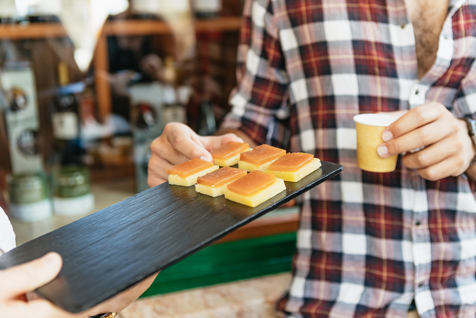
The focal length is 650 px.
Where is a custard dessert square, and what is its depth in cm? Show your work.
Pixel: (254, 188)
Opposite edges: (225, 194), (284, 182)
Size in the image = √((284 - 225)² + (194 - 182)²) = 60 px
Actual size ≈ 6.0 cm
Depth = focal length · actual size / size in the image = 650 · 6.0 / 60 = 65.0 cm
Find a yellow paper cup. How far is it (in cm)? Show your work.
Pixel: (373, 141)
Opposite edges: (370, 113), (376, 171)
Size in the image = √((376 - 370)² + (171 - 113)²) = 58 px
Actual size ≈ 6.2 cm
Depth = focal length · actual size / size in the image = 650 · 6.2 / 58 = 69.5 cm
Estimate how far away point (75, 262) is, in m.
0.559
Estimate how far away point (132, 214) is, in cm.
62.5
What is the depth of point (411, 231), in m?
0.779
